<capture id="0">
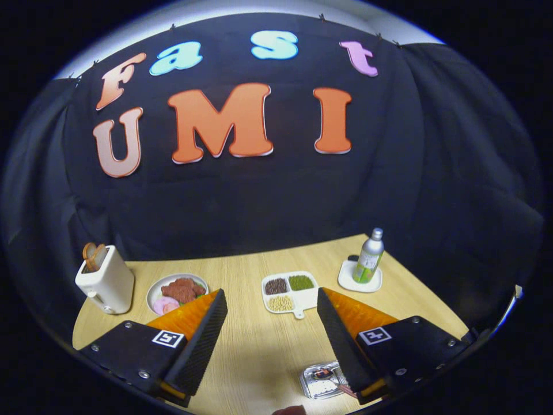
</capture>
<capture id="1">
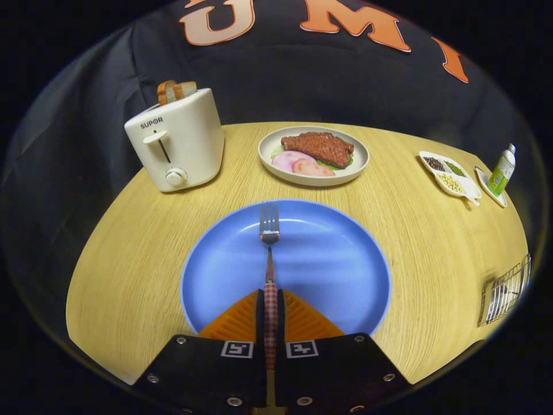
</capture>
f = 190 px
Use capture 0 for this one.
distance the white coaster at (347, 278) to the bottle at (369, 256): 11.6 cm
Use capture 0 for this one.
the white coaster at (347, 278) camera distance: 48.0 cm
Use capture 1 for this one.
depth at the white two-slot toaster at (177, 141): 22.3 cm
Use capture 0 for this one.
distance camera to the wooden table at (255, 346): 29.3 cm
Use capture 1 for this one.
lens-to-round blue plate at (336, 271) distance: 17.5 cm
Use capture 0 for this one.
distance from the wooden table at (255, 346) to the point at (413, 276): 50.1 cm
